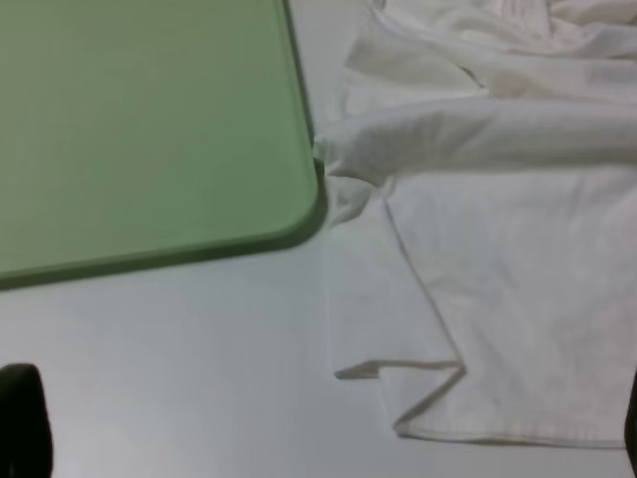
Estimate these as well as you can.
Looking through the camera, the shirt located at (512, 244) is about 16.4 in away.
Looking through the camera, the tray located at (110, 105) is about 18.1 in away.
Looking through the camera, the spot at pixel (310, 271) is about 16.0 in away.
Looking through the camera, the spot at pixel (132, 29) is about 19.3 in away.
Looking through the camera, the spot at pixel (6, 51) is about 19.1 in away.
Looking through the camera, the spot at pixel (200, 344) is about 15.2 in away.
